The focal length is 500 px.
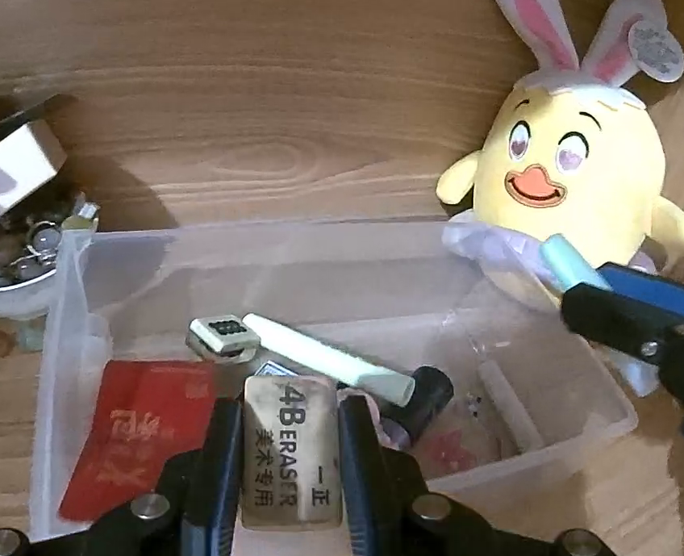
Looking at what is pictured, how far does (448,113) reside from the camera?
1.262 feet

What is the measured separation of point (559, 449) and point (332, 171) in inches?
10.55

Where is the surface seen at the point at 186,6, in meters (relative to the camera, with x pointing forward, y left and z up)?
(0.262, 0.091, 0.168)

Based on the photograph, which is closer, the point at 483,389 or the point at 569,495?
the point at 569,495

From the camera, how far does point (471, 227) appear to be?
308 millimetres

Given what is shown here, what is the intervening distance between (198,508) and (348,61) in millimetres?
317

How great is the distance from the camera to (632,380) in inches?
6.14

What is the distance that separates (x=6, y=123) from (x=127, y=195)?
0.120m

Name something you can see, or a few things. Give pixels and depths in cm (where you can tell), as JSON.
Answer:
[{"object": "worn beige eraser", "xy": [290, 461], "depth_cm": 11.3}, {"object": "red envelope", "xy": [131, 436], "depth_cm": 17.7}, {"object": "clear plastic bin", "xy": [67, 348]}, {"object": "white stick", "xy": [333, 360], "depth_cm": 25.4}, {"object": "small box", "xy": [0, 181], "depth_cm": 21.2}]

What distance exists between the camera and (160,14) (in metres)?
0.258

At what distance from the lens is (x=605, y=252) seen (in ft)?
0.989

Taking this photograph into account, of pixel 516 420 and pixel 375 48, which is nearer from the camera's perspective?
pixel 516 420

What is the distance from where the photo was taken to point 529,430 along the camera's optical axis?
26.7 centimetres

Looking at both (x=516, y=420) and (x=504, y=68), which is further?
(x=504, y=68)

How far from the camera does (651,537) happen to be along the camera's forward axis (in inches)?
9.06

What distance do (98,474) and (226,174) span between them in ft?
0.822

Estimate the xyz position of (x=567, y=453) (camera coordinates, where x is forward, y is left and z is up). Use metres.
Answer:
(0.185, -0.097, -0.073)

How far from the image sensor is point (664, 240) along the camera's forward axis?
0.289m
